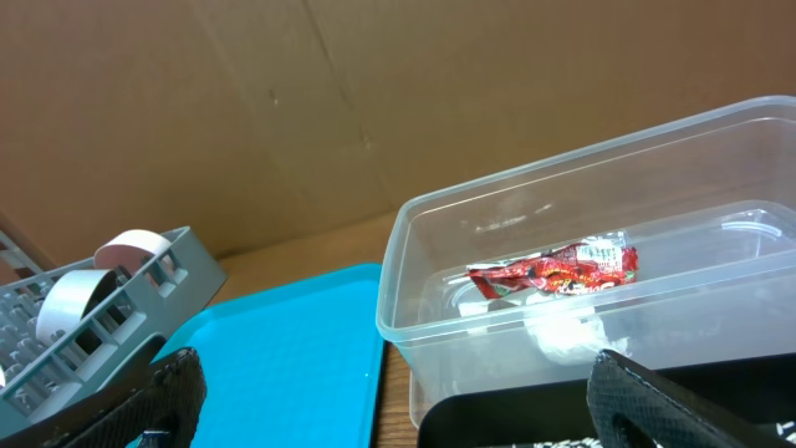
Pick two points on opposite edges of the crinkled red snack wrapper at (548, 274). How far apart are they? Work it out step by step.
True size ~ 12.5 cm
Edge pixels: (480, 290), (636, 254)
Apparent size = sqrt((636 - 480)**2 + (290 - 254)**2) = 160 px
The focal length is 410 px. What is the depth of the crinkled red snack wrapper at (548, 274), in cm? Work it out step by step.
Distance from the camera = focal length * true size / apparent size = 410 * 12.5 / 160 = 32.0 cm
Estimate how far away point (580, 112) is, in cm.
53.8
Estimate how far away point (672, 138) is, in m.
0.333
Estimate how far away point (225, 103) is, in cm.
60.6
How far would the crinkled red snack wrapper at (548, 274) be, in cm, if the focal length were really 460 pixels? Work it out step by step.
Distance from the camera = focal length * true size / apparent size = 460 * 12.5 / 160 = 35.9 cm
